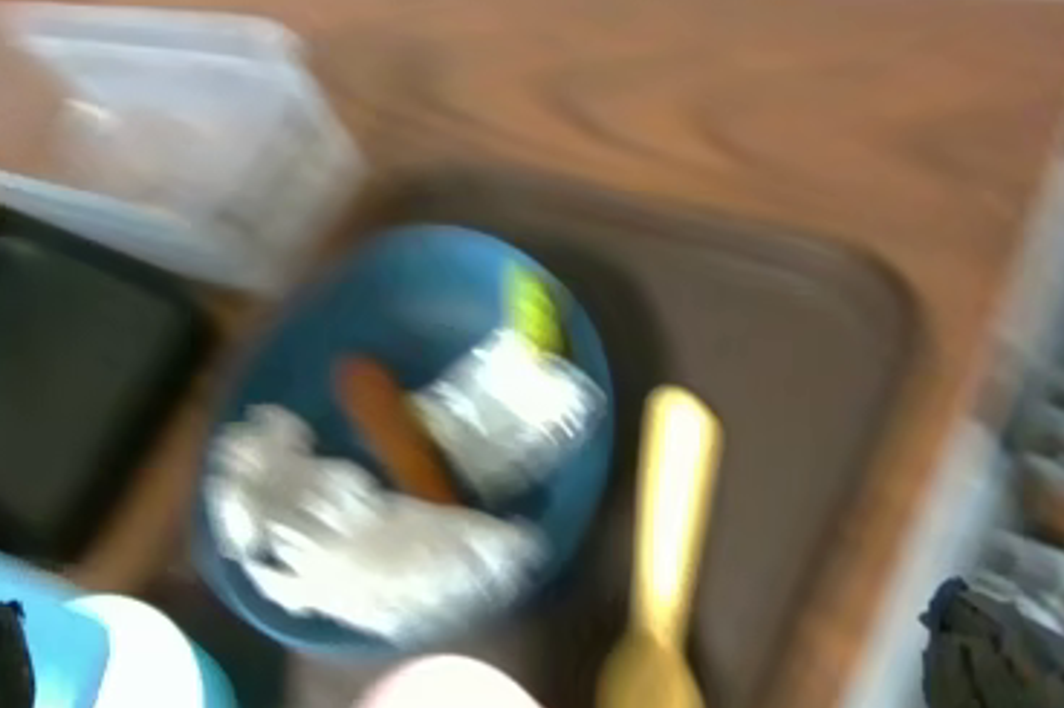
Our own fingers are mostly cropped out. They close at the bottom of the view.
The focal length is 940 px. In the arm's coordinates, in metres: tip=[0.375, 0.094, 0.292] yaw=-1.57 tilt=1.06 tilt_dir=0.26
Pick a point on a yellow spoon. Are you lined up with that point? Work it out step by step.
Yellow spoon: at (651, 706)
Going straight down, the gripper lands: below the image
Gap right in the image ≈ -0.047 m
Gap up in the image ≈ 0.054 m
Image right, in the arm's axes = (cos(yaw), sin(yaw)) = (cos(-1.57), sin(-1.57)) = (0.001, -1.000)
Image up, in the arm's axes = (-sin(yaw), cos(yaw)) = (1.000, 0.001)
Move = gap right * image right + gap up * image up = -0.047 * (0.001, -1.000) + 0.054 * (1.000, 0.001) = (0.054, 0.047) m
Target = tip + move = (0.375, 0.094) + (0.054, 0.047) = (0.429, 0.141) m
Length of the move = sqrt(0.054^2 + 0.047^2) = 0.072 m
Lined up (within 0.02 m)? 0.072 >= 0.02, so no
